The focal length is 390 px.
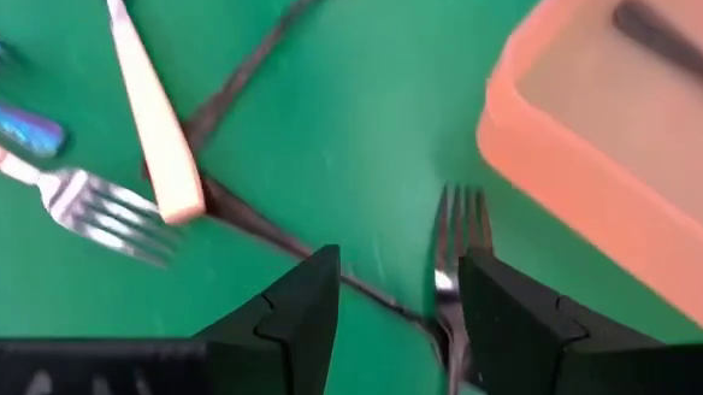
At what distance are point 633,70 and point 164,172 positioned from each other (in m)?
0.252

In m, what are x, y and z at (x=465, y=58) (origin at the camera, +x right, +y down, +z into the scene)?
(0.063, -0.076, 0.213)

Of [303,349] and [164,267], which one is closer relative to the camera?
[303,349]

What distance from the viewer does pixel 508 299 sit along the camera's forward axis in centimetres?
7.5

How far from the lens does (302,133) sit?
0.205 m

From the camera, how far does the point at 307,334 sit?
0.072 m

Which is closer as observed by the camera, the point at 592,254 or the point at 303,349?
the point at 303,349

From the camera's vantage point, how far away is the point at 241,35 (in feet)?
0.712

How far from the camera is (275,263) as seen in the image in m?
0.192

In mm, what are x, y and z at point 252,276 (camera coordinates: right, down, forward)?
(-48, 38, 191)

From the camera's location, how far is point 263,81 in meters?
0.212

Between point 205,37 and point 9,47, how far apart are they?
0.107 meters

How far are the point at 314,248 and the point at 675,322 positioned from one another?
17.7 cm

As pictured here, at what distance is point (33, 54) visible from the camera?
0.216 metres

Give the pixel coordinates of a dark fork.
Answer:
(456, 248)

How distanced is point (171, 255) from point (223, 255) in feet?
0.083

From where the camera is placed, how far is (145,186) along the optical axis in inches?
7.83

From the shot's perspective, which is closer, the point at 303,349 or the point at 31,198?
the point at 303,349
